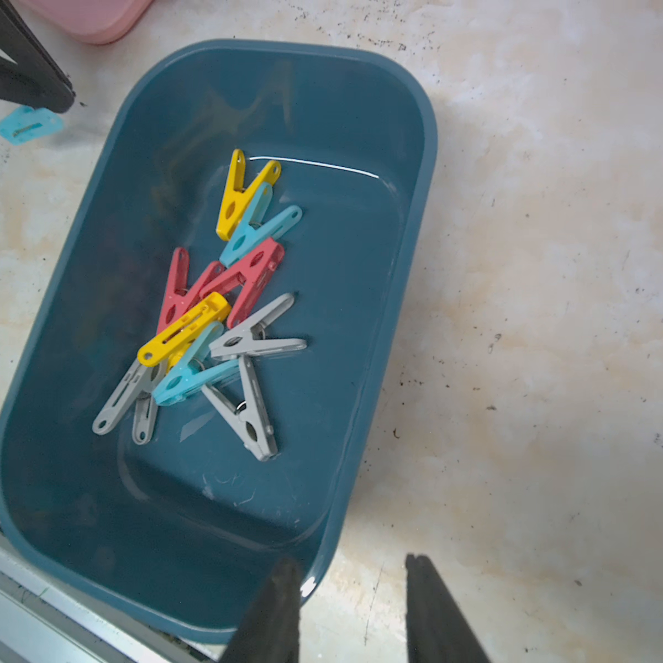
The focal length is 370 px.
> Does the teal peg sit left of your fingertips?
Yes.
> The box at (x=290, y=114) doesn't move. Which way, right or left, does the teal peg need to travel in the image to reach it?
Right.
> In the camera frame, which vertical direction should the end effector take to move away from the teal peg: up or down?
Down.
